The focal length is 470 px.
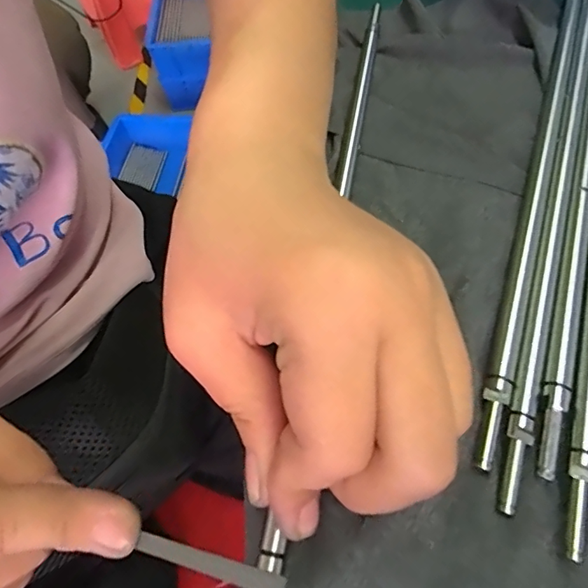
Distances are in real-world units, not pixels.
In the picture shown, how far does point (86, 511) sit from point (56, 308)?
163mm

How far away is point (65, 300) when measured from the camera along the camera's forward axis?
287mm

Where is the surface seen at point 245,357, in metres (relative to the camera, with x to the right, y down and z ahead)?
(-0.013, 0.017, 0.133)

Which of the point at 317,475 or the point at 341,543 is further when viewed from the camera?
the point at 341,543

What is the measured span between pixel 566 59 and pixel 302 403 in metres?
0.21

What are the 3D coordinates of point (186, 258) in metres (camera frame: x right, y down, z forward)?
(-0.030, -0.011, 0.133)

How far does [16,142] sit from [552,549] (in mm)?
233

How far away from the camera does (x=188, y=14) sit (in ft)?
3.44

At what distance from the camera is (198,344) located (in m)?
0.13

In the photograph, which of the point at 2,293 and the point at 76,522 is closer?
the point at 76,522

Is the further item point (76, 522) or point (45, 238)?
point (45, 238)

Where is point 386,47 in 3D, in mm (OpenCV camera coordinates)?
(48, -129, 230)

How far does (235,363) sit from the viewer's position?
0.434 feet

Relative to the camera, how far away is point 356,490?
4.72 inches

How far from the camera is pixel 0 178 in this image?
19.4 centimetres

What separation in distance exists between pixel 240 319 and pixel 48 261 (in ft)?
0.56

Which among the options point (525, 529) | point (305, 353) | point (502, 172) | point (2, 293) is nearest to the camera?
point (305, 353)

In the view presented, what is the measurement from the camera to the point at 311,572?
13.2 cm

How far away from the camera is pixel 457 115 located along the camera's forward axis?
0.20m

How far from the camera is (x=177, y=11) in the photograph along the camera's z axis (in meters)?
1.06

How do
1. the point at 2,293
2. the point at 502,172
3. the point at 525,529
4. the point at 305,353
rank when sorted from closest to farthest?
the point at 305,353 → the point at 525,529 → the point at 502,172 → the point at 2,293

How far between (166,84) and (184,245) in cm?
117.1

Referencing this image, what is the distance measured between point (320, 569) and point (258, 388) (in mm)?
49
